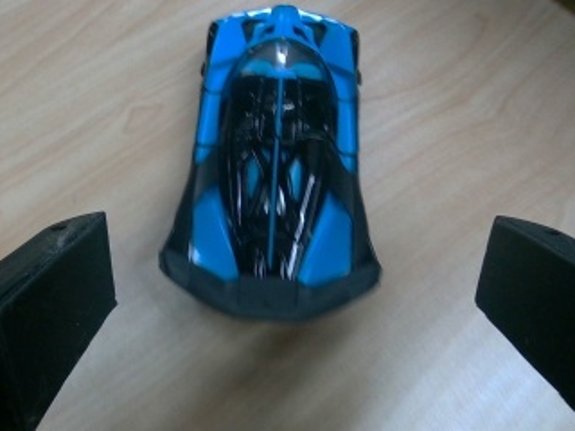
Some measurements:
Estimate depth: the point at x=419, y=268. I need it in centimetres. 15.6 cm from the camera.
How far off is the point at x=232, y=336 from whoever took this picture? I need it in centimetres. About 14.1 cm from the camera.
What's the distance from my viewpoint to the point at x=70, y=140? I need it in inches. Around 6.7 in.
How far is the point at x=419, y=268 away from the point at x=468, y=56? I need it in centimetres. Just about 11.8 cm.
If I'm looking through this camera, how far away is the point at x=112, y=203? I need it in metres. The camera is 0.159 m from the point at x=112, y=203.
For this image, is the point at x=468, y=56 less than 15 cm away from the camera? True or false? False.
